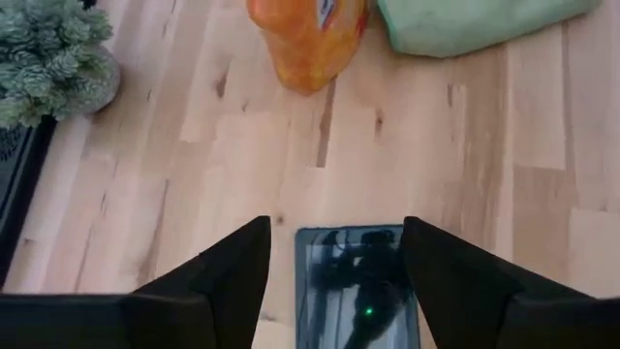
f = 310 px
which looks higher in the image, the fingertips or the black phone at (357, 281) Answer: the fingertips
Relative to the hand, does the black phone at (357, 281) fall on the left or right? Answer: right
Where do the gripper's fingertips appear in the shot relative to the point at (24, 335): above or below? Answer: above
